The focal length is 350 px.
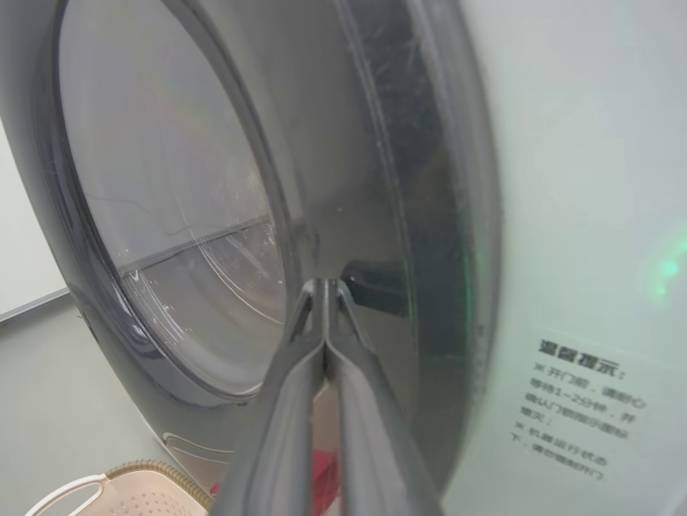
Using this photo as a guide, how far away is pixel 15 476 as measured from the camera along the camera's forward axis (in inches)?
17.73

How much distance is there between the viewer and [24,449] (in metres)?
0.493

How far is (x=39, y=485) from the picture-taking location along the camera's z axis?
0.440 m

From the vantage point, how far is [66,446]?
19.90 inches
